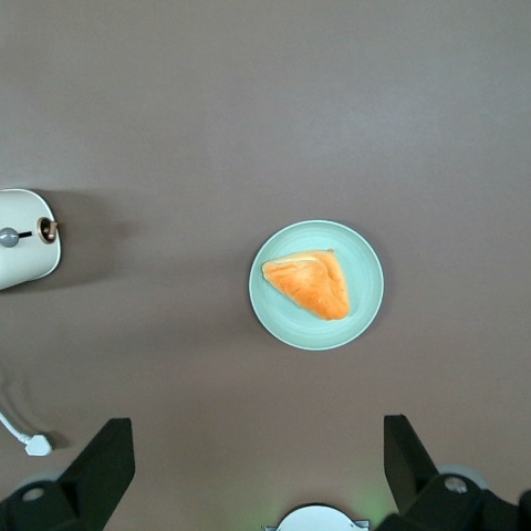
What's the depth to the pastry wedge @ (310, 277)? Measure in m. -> The depth is 0.612 m.
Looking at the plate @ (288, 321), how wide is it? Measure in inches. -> Looks like 7.9 in.
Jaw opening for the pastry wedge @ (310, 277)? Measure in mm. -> About 91 mm.
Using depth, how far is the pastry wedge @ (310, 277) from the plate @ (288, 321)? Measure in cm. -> roughly 9.0 cm
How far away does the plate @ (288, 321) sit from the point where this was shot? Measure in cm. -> The camera is 65.9 cm from the plate @ (288, 321).
